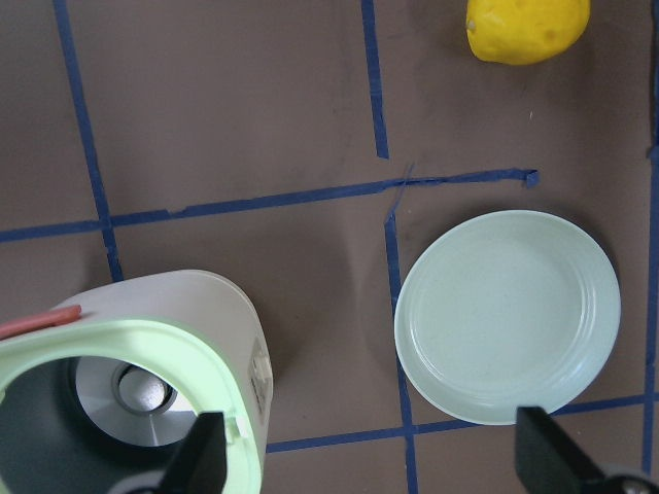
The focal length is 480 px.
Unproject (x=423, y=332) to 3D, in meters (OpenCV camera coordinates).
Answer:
(0.079, 0.080, 0.429)

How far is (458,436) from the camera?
0.466 m

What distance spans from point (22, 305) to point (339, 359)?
0.290 metres

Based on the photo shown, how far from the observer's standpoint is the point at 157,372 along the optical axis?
0.252 m

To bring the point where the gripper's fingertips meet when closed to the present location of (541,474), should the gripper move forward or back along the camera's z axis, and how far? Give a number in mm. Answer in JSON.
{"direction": "back", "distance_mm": 32}

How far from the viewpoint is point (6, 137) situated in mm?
393

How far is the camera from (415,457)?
1.540 feet

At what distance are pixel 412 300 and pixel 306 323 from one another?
99mm

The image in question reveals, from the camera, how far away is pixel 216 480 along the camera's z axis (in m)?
0.134

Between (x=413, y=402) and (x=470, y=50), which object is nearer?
(x=470, y=50)

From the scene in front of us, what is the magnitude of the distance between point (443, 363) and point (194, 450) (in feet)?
1.145

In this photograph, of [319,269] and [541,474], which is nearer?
[541,474]

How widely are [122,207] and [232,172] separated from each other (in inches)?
3.94

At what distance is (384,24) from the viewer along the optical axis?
384 millimetres

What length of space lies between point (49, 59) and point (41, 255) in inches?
6.51

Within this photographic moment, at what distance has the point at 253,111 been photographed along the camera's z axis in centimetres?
39.6

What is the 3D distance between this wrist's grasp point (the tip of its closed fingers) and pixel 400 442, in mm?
338

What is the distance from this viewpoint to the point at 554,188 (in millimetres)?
417

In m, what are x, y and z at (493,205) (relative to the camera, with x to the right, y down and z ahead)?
(0.139, -0.034, 0.419)

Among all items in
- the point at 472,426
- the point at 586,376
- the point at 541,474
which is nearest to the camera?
the point at 541,474

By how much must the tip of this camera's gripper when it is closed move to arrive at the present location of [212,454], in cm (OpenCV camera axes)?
(-4.5, -0.2, -2.9)

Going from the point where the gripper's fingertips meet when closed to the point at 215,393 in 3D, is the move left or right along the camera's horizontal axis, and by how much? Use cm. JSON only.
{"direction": "left", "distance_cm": 7.8}

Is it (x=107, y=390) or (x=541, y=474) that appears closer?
(x=541, y=474)

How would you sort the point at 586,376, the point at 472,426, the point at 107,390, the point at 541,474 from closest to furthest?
the point at 541,474 < the point at 107,390 < the point at 586,376 < the point at 472,426

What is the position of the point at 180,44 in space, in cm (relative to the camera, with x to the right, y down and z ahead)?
(-12.5, -16.1, 38.3)

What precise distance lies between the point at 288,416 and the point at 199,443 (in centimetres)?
35.0

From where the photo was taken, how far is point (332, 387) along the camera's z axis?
1.479ft
